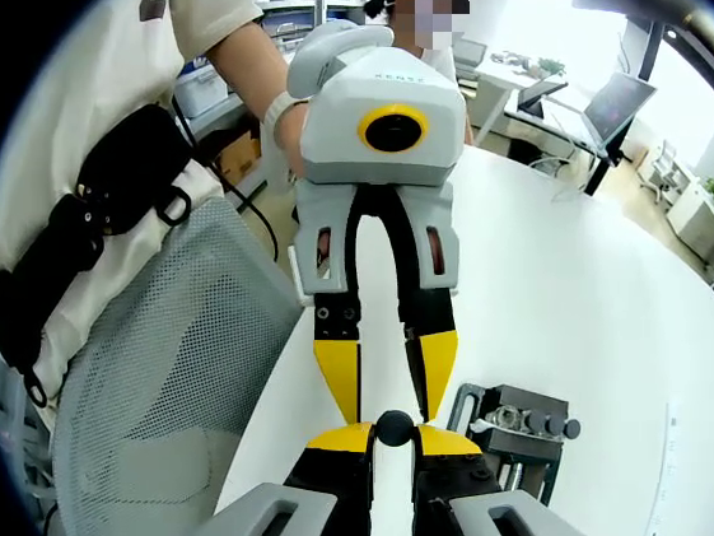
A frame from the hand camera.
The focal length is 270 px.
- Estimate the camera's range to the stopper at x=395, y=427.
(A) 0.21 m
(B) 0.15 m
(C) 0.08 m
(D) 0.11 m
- D
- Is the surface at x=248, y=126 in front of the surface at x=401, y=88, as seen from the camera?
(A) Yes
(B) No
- B
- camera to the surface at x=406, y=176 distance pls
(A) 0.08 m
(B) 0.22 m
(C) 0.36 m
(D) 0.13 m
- D
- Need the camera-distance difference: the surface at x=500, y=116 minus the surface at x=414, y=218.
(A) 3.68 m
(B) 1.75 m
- B
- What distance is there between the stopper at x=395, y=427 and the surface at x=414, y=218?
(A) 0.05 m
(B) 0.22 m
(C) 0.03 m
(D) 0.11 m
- D
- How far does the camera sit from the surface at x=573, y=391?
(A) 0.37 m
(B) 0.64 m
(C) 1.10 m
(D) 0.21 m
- D
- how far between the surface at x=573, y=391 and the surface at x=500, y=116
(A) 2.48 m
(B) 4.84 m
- A
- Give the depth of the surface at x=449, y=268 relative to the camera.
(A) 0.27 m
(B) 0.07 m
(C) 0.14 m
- C
